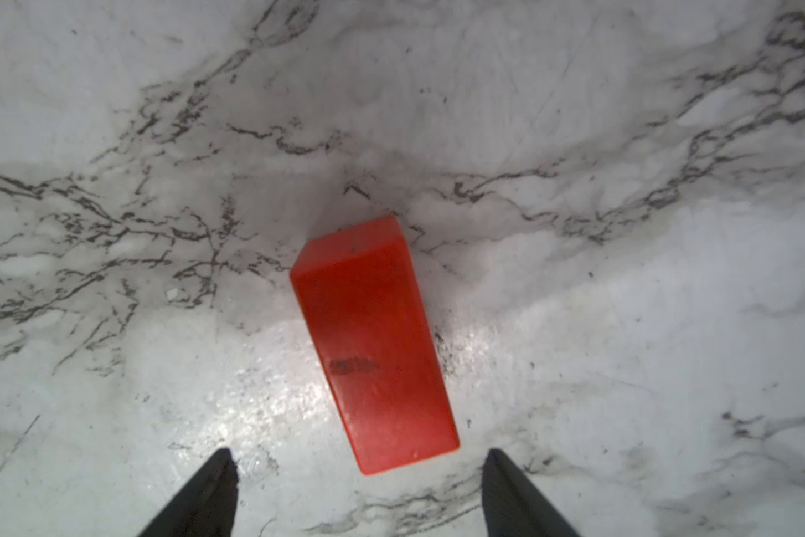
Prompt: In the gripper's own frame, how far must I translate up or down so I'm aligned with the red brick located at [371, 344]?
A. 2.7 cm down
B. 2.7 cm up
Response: B

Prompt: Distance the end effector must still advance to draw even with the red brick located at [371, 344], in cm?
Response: 1.3 cm

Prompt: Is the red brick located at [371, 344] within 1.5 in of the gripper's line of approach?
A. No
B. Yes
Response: B

